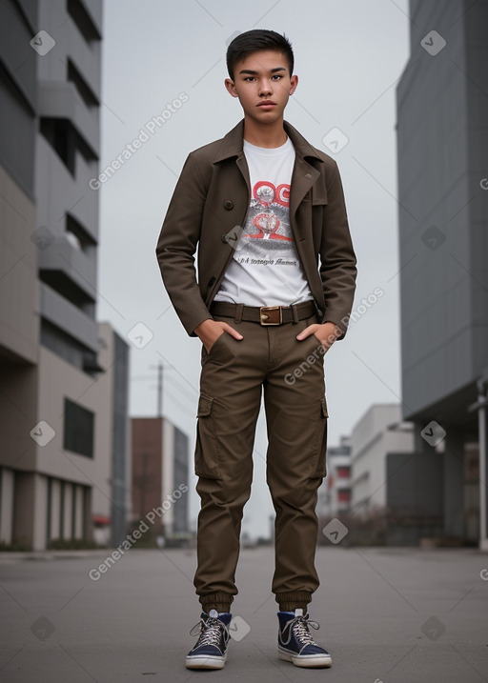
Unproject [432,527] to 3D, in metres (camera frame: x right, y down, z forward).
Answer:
(8.04, 7.94, 43.50)

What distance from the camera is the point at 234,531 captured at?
358 cm

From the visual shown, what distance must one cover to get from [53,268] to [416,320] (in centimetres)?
1472

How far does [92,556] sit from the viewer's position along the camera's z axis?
2722cm

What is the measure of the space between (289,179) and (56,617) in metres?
2.83

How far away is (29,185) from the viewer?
3103 cm

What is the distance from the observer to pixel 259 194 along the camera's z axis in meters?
3.76

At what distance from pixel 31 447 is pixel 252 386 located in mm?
31622

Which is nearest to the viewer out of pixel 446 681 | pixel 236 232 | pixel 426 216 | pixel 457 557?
pixel 446 681

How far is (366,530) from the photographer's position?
5044cm

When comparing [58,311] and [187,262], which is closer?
[187,262]

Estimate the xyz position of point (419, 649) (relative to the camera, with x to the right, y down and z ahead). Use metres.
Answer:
(0.68, 1.19, 3.94)

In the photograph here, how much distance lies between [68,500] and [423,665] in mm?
38968

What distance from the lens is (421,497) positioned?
44.2 meters

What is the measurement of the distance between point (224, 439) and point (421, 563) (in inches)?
565

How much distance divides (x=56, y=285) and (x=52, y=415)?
5.54 m

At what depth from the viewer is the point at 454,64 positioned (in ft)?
116

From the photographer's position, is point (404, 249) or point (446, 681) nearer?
point (446, 681)

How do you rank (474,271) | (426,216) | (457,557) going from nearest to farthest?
(457,557)
(474,271)
(426,216)

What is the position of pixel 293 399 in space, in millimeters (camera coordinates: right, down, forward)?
(174, 206, 3617)

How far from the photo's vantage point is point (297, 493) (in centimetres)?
360

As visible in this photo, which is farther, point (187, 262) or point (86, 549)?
point (86, 549)

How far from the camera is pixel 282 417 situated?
362 cm
